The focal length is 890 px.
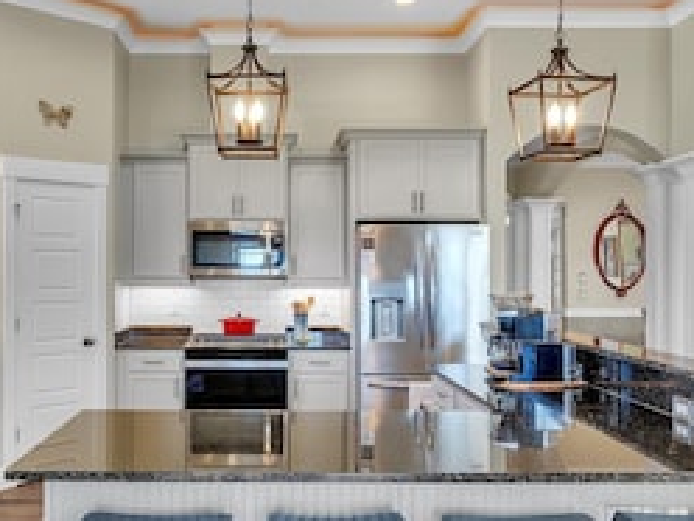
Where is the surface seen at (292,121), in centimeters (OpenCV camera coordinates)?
(-43, -102, 658)

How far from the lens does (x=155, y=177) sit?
20.8 ft

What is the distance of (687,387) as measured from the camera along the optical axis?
3.16 m

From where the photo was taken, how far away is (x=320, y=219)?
21.0 ft

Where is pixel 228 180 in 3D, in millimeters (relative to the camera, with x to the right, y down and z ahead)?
(-862, -563, 6244)

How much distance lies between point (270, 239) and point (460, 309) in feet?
4.60

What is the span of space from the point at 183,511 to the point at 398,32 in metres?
4.78

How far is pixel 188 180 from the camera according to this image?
6255 millimetres

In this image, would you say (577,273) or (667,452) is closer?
(667,452)

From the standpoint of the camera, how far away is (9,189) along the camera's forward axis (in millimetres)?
5419

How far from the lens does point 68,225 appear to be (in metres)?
5.81

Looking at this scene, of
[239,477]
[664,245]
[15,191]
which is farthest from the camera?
[664,245]

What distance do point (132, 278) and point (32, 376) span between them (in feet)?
3.59

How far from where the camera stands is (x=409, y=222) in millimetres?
6079

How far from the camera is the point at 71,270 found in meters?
5.81

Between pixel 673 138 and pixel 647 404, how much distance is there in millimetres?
3172

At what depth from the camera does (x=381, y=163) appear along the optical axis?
6127 mm

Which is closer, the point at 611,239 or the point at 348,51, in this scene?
the point at 348,51

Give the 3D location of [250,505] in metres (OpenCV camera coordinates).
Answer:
(-0.30, 0.74, 2.64)

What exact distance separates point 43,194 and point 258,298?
1771 millimetres

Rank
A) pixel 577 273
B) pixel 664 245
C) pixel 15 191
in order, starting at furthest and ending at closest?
pixel 577 273, pixel 664 245, pixel 15 191

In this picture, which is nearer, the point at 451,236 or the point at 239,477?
the point at 239,477

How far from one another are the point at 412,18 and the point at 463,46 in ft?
1.65
